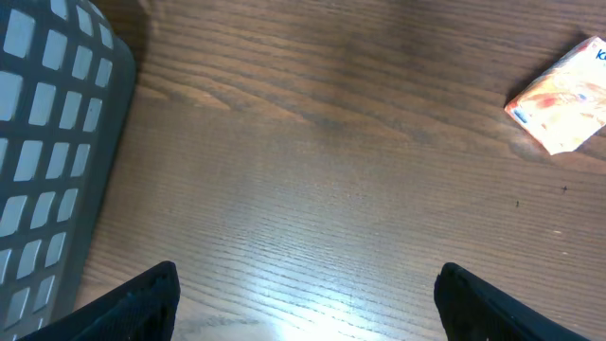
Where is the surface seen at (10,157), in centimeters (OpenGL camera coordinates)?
(-17.4, 0.8, -17.9)

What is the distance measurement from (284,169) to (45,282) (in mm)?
210

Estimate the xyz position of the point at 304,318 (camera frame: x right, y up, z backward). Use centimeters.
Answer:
(-0.1, -13.2, -27.5)

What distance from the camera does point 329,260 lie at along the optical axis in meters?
0.272

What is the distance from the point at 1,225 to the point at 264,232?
0.580 feet

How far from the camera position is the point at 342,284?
0.271 meters

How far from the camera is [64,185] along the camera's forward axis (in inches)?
9.03

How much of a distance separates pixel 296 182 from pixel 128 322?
207 millimetres

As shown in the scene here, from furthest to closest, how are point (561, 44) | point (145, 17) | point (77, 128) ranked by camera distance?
point (145, 17) > point (561, 44) > point (77, 128)

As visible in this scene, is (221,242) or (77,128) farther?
(221,242)

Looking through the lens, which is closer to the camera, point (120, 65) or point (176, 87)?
point (120, 65)

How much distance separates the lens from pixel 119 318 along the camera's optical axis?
0.070 meters

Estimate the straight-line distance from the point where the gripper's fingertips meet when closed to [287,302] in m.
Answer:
0.200

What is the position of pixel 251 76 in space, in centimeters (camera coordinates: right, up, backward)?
(-4.9, 8.7, -27.9)

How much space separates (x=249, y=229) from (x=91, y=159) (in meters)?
0.143

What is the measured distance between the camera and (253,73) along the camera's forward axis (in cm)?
27.9

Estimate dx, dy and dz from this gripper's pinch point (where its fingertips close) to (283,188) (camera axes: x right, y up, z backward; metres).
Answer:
(-0.019, 0.019, -0.181)

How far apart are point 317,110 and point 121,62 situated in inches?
6.69

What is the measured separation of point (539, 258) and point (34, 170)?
0.381m

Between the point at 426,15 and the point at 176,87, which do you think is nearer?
the point at 426,15

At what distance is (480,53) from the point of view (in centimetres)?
25.7

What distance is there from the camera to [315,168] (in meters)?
0.273

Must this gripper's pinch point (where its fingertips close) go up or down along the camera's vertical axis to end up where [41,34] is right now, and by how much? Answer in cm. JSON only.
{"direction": "up", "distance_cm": 11.4}

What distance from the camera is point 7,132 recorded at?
0.173 meters

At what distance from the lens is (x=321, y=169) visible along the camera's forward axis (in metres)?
0.273

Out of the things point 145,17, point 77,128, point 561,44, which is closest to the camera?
point 77,128

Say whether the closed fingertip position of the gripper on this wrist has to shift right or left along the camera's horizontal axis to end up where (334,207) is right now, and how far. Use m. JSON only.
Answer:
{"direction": "right", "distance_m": 0.026}
